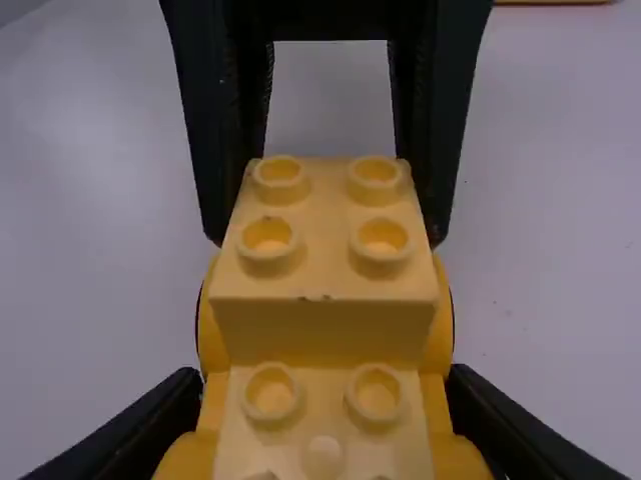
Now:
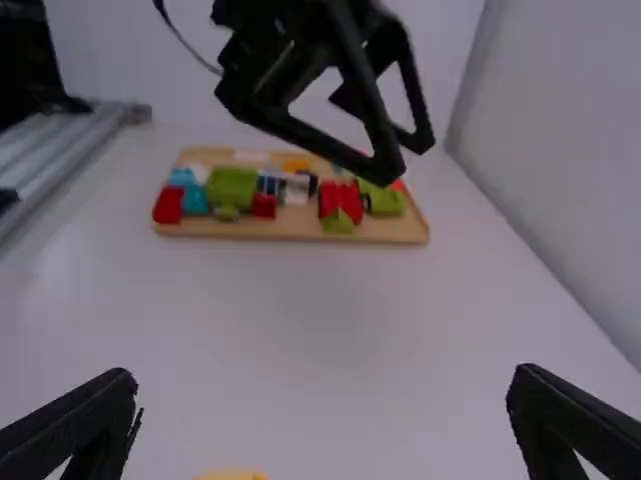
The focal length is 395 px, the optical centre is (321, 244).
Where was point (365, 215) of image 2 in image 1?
out of view
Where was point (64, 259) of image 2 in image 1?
[70, 35]
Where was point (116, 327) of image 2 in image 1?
[133, 91]
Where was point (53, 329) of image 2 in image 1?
[42, 94]
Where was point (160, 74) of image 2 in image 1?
out of view
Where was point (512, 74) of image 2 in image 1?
out of view
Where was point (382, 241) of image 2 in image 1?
[538, 0]
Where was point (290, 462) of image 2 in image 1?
[447, 251]
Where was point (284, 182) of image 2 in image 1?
out of view
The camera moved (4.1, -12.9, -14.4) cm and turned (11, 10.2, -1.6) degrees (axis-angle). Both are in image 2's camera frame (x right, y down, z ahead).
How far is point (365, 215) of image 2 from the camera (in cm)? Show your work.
Same point in image 1: out of view, so can't triangulate
Estimated depth ≈ 58.6 cm
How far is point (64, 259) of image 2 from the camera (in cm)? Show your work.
Same point in image 1: (70, 35)
Lens distortion: small
Without the rotation = (70, 35) rotated by (-11, -10.2, 1.6) degrees = (-8, 95)
Parallax in y = 95 - 259 = -164 px
Pixels from centre = 95 - 244 = -149 px
Depth = (focal length · move down - pixels from centre · move ahead) / parallax = (395 · (-12.9) - (-149) · (-14.4)) / (-164) = (-5095.5 - 2145.6) / (-164) = -7241.1 / (-164) = 44.2 cm
